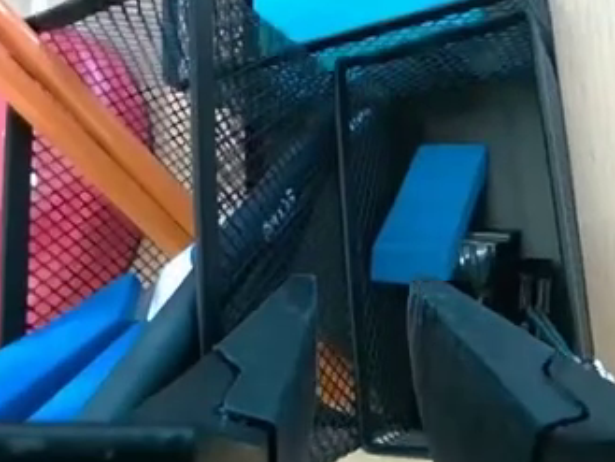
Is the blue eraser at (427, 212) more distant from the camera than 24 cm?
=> no
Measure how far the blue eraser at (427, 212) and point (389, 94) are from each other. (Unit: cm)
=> 4.2 cm
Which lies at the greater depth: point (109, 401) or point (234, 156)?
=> point (234, 156)
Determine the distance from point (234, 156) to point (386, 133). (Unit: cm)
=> 7.7 cm
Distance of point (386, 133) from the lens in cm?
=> 18.7 cm
